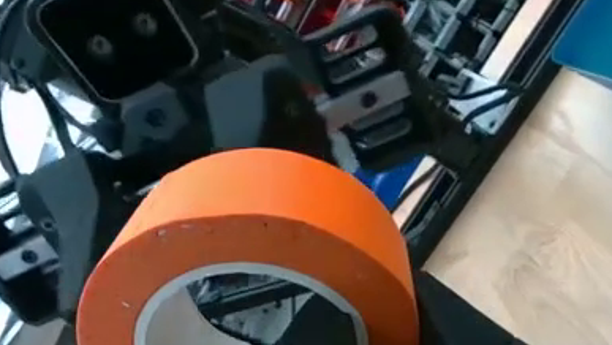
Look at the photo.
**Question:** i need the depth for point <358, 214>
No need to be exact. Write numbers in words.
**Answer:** Eighty-eight millimetres

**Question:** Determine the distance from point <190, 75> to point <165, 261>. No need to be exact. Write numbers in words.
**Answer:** One hundred twenty-six millimetres

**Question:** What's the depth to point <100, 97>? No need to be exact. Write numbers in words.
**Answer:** One hundred ninety-five millimetres

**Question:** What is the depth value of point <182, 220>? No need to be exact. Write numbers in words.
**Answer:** Seventy-eight millimetres

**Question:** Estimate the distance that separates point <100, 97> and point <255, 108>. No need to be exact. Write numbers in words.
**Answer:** Seventy millimetres

